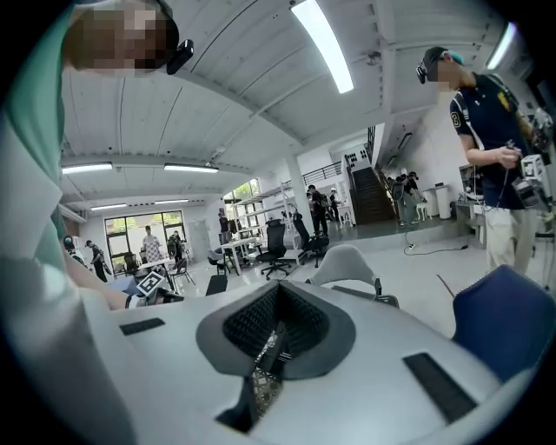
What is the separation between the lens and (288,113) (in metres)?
2.006

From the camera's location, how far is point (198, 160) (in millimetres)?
2794

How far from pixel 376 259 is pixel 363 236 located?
2.573 feet

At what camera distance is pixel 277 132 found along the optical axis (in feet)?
7.396

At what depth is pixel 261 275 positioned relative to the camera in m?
2.710

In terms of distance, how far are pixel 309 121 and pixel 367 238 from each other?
109.89 inches

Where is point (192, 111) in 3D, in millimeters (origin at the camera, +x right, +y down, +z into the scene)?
(-1313, -1579, 1408)

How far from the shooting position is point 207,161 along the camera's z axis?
2964mm

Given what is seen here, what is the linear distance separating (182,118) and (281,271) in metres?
3.314

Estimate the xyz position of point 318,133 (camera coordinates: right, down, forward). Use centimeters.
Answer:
(89.7, -202.3, 276.8)

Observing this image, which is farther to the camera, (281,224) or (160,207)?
(160,207)

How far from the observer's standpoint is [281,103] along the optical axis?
5.739 feet

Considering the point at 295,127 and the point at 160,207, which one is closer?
the point at 295,127

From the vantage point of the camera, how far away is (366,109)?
1949 millimetres

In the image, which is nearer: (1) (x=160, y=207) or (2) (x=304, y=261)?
(2) (x=304, y=261)

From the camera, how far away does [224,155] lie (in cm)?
295.9

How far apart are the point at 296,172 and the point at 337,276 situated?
2.824 meters
